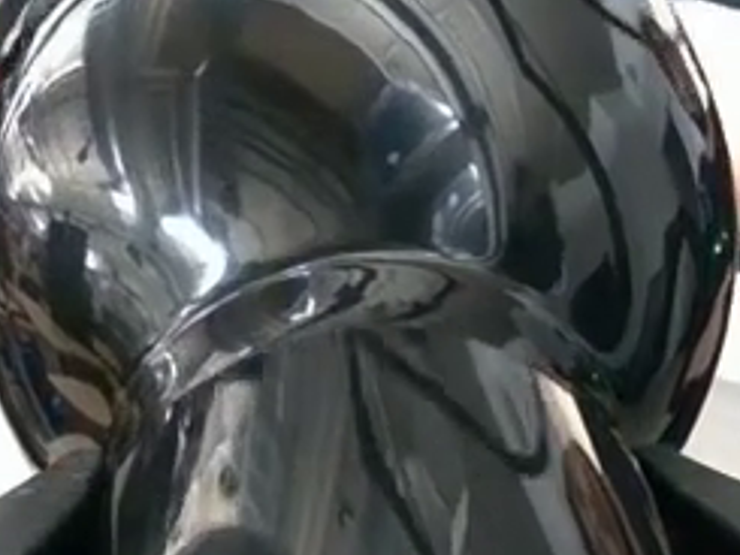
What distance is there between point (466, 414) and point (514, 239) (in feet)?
0.089

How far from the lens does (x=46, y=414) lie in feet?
0.366

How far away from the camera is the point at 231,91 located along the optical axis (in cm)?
10.2

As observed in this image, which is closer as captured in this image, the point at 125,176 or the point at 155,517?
the point at 155,517

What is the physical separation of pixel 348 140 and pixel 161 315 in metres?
0.027

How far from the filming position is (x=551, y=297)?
0.105 meters

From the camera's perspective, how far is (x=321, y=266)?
0.096 meters

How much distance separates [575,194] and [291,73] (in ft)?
0.108

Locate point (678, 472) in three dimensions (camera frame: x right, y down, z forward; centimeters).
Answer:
(3.1, 2.0, 9.9)

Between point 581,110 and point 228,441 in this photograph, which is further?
point 581,110

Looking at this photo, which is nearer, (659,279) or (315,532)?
(315,532)

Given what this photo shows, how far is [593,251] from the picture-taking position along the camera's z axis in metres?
0.109

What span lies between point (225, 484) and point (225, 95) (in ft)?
0.143

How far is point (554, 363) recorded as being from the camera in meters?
0.092

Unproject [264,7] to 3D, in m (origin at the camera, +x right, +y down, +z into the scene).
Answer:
(-0.011, -0.028, 0.103)

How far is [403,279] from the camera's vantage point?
0.093 meters

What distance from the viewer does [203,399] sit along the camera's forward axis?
0.277 ft

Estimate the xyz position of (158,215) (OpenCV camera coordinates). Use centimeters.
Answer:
(-2.3, -0.7, 10.3)

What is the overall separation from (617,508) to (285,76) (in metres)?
0.053

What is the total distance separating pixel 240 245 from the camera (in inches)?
3.98
